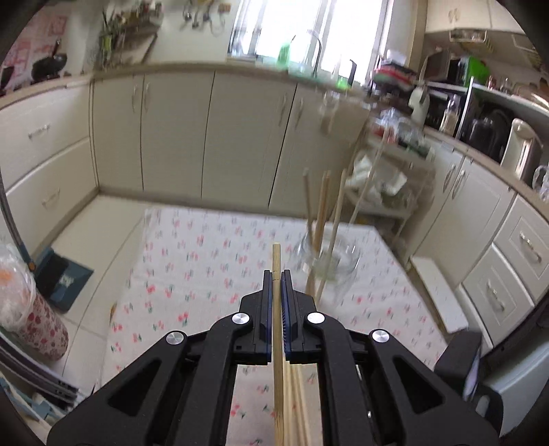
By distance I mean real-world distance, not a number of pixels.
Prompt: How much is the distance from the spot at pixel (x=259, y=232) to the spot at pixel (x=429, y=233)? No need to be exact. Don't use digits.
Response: thirty-six inches

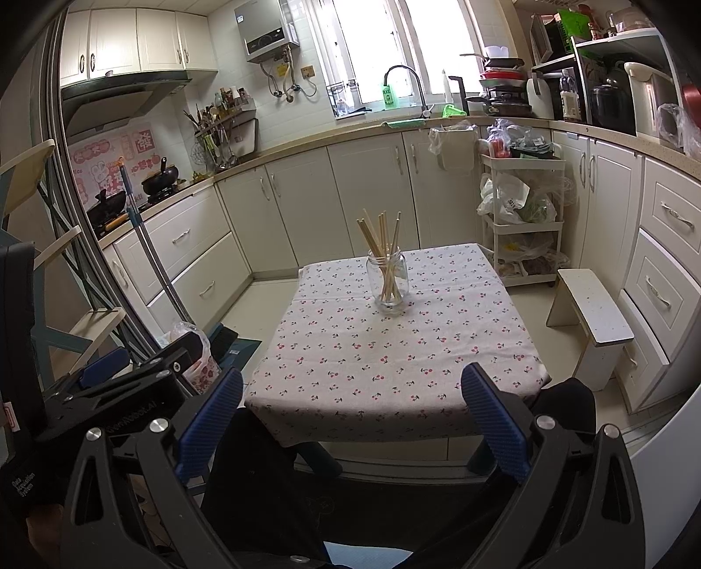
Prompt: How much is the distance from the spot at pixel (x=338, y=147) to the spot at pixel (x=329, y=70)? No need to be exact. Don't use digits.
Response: thirty-three inches

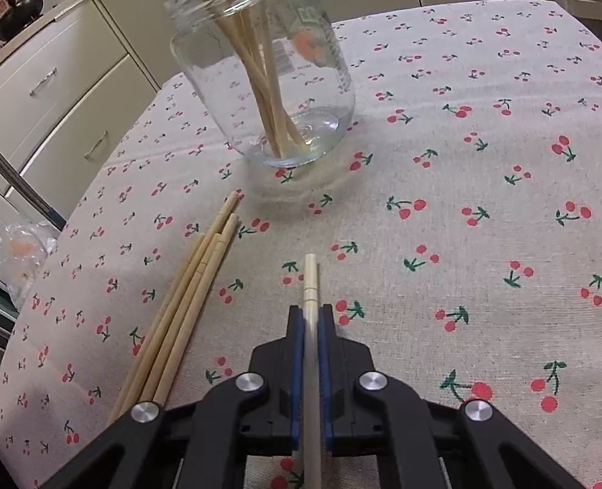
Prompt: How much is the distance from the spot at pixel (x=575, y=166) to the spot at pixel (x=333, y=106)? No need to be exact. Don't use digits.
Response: five inches

